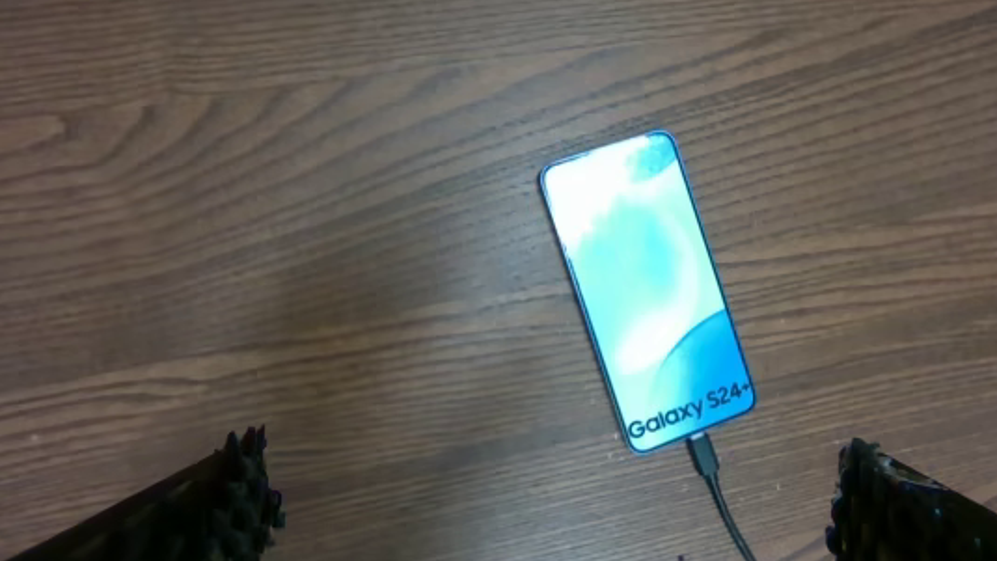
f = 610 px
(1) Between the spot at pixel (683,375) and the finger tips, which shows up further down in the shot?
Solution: the finger tips
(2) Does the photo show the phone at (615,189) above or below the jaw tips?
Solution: above
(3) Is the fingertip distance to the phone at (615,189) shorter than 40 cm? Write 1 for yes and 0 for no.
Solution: 1
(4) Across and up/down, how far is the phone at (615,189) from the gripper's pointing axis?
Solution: right: 3.1 cm; down: 3.2 cm
